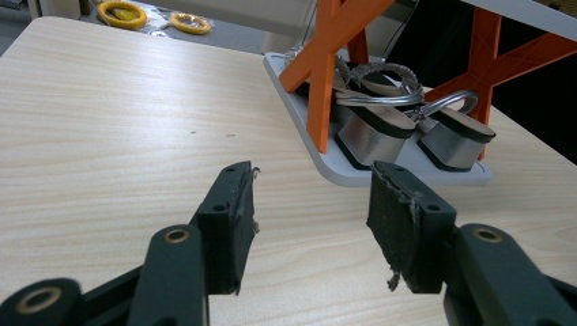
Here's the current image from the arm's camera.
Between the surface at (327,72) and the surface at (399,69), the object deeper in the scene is the surface at (399,69).
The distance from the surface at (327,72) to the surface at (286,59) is 145 mm.
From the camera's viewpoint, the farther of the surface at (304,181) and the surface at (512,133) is the surface at (512,133).
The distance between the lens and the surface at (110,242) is 166 mm.
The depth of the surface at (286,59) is 396 mm.
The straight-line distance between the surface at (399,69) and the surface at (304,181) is 255 mm.
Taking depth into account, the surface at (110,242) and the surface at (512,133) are 634 mm apart.
